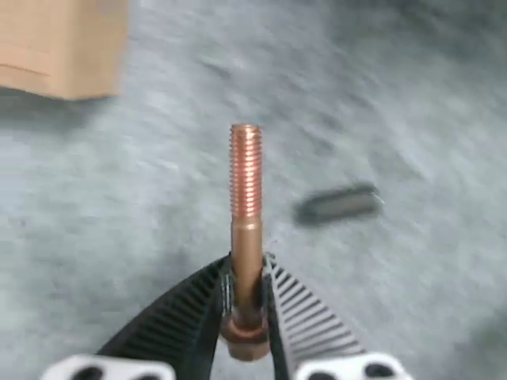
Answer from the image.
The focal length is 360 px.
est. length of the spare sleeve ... 4.7 centimetres
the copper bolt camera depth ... 10.4 centimetres
